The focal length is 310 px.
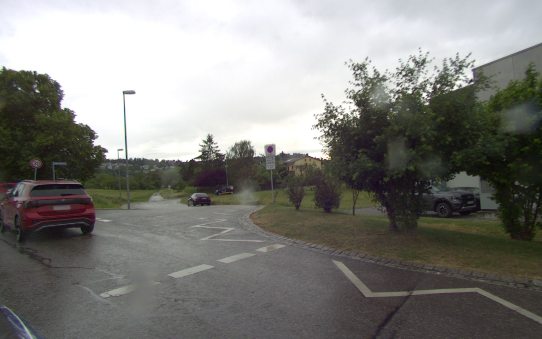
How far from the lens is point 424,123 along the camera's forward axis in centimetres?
546

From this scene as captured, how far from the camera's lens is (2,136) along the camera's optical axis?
2182cm

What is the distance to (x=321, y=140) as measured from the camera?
26.4ft

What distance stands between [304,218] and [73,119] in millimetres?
20594

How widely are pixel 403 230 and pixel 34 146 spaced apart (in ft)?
78.4

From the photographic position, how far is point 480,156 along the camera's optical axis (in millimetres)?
5726

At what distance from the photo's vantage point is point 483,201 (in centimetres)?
1439

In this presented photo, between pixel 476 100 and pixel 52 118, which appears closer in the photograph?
pixel 476 100

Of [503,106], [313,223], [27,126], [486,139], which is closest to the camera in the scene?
[486,139]

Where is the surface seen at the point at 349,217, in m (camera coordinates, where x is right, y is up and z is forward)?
(2.62, -1.57, 10.42)

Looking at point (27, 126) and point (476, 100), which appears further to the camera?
point (27, 126)

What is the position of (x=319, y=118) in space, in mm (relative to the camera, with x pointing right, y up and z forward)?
(1062, 1064, 6829)

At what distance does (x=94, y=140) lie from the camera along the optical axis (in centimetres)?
2683

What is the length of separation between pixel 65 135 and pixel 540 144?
27.1 meters

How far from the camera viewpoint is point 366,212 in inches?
908

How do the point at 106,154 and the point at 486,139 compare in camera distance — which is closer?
the point at 486,139

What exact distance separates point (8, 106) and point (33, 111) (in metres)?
1.43

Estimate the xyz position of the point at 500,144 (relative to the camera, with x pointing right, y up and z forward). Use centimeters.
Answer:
(401, 42, 543)

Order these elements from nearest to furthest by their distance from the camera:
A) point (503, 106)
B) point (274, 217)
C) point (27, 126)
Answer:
point (503, 106) < point (274, 217) < point (27, 126)

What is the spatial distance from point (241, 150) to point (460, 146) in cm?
6841

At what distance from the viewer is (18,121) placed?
26.6m

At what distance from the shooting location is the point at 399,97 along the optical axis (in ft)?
22.0

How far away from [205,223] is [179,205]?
128 feet
